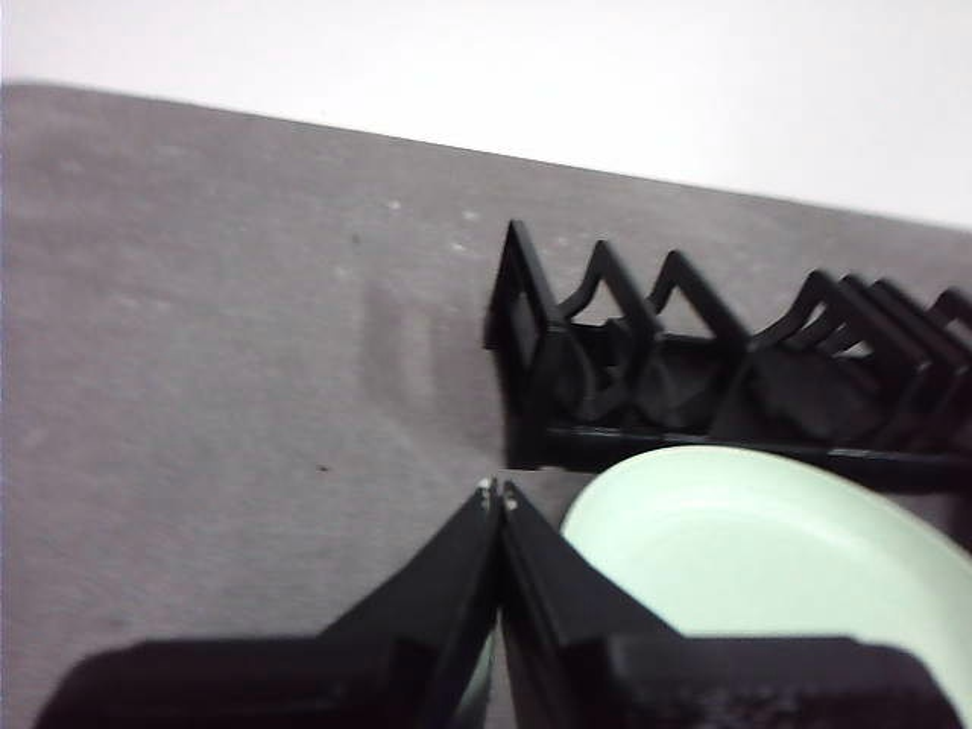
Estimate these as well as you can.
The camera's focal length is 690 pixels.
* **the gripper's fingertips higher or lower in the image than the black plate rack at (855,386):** lower
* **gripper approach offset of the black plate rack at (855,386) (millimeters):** 253
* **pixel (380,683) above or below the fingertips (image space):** below
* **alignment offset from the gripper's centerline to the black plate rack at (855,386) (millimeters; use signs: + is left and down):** (-198, 75)
